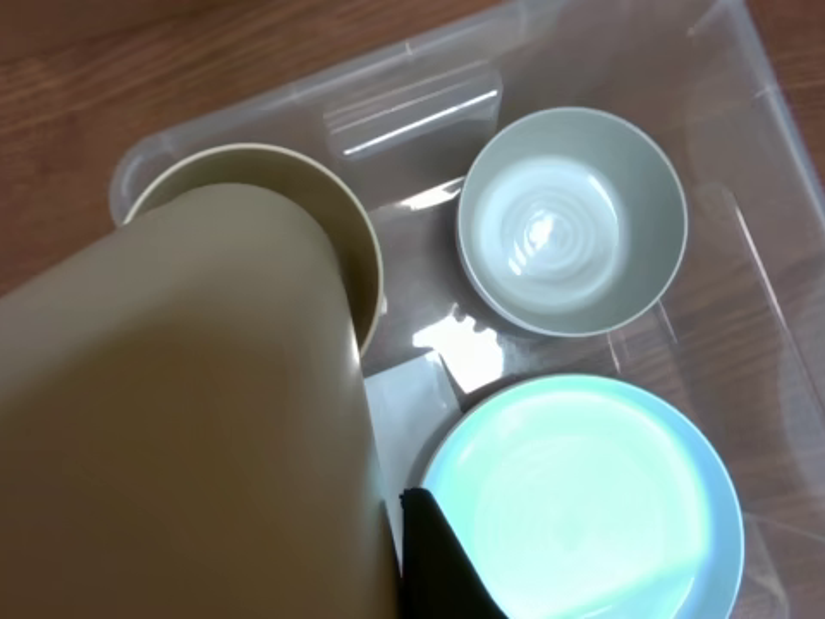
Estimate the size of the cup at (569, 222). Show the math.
Actual span ~ 12.1 cm
Opposite edges: (458, 222), (686, 222)
Apparent span = 686 - 458 = 228 px
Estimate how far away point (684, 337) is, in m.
0.357
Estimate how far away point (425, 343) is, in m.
0.356
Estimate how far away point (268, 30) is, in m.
0.369
